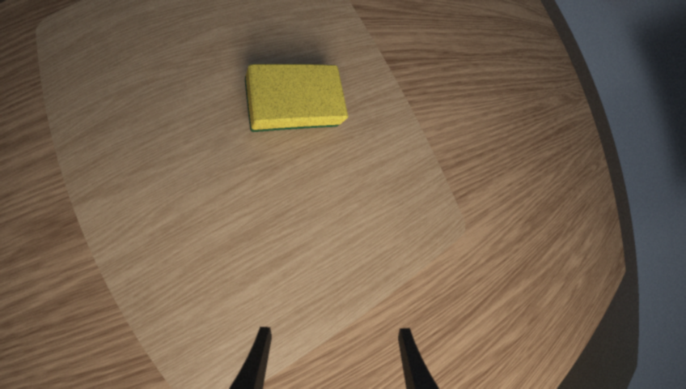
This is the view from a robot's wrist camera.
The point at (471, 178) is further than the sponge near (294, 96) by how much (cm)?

about 11.2 centimetres

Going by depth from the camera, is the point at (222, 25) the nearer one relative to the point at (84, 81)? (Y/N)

N

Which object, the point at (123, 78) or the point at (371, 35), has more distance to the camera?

the point at (371, 35)

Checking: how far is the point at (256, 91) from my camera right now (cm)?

about 25.2 centimetres

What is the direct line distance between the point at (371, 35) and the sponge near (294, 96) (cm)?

about 15.3 centimetres

